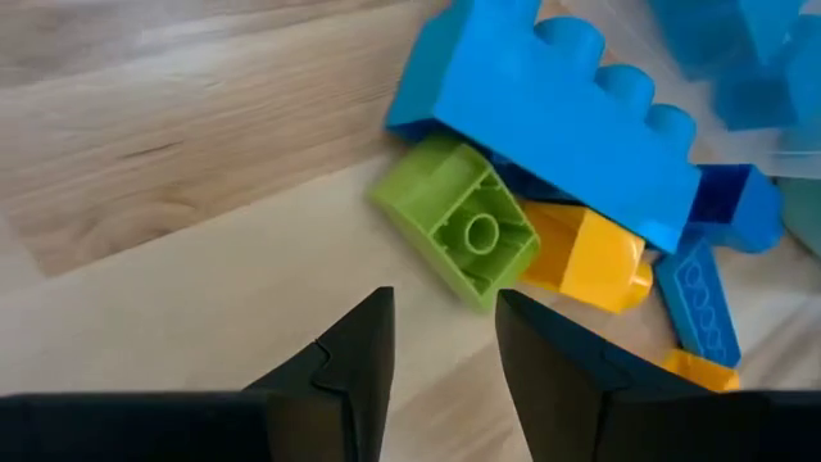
how far in front of the tool tip is the yellow-orange brick at (590, 263), along the approach
=> 4.0 cm
What distance along the pointing axis separates the jaws from the long blue studded plastic brick at (552, 114)?
=> 4.1 cm
Say the move that gets the fingers lined up with the long blue studded plastic brick at (552, 114).
=> 3.4 cm right, 4.6 cm up
alignment move for the small lime-green sloped brick at (462, 232)?
=> 0.5 cm right, 1.1 cm up
The yellow-orange brick at (590, 263): left or right of the hand?
=> Right
